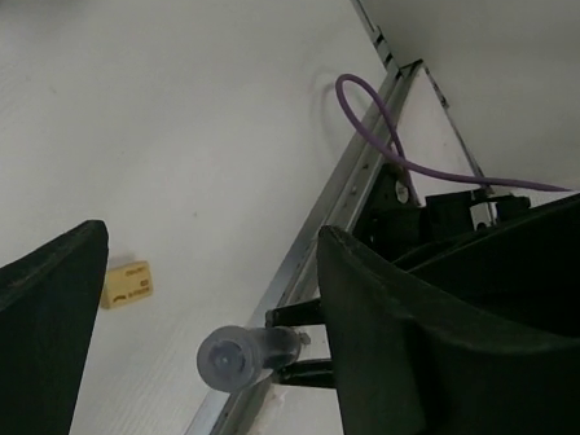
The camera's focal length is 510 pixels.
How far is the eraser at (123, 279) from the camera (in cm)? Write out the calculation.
Actual size ≈ 2.2 cm
Endpoints: (119, 267), (130, 301)
Size in the image = sqrt((130 - 119)^2 + (301 - 267)^2) = 36 px
Distance = focal length * actual size / size in the image = 510 * 2.2 / 36 = 31.2 cm
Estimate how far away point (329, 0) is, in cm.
56.3
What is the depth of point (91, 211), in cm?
30.8
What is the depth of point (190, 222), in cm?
36.5
